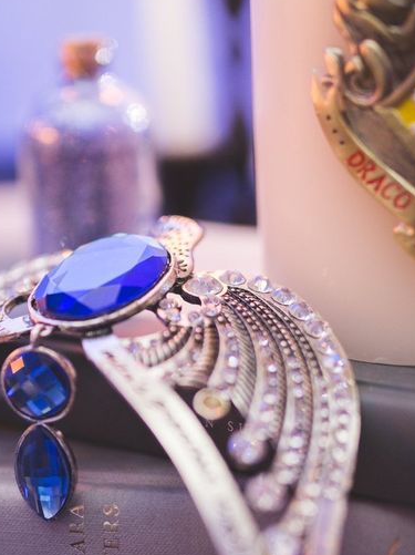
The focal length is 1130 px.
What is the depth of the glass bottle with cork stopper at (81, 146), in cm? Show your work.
Endpoints: (68, 38), (102, 237)
Real size ≈ 11.3 cm
Size in pixels = √((102 − 68)² + (237 − 38)²) = 202 px
Distance from the camera = focal length × real size ÷ size in pixels = 1130 × 11.3 ÷ 202 = 63.2 cm
